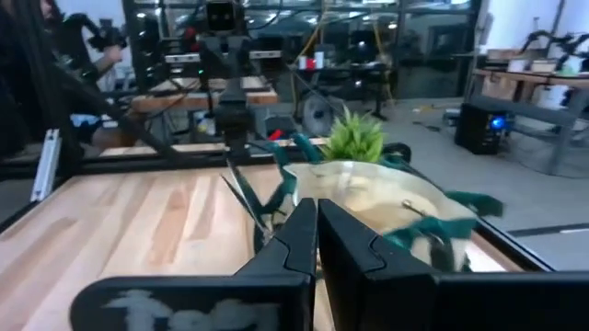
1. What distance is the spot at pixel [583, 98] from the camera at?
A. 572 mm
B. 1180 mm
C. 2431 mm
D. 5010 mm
C
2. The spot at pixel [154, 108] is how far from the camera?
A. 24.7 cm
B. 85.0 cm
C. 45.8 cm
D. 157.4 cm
D
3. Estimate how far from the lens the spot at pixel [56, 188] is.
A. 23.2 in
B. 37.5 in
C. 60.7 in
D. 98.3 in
A
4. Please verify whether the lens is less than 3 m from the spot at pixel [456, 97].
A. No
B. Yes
A
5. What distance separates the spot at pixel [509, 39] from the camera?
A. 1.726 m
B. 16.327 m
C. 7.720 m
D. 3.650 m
D
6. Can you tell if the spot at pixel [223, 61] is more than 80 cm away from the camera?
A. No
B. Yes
A
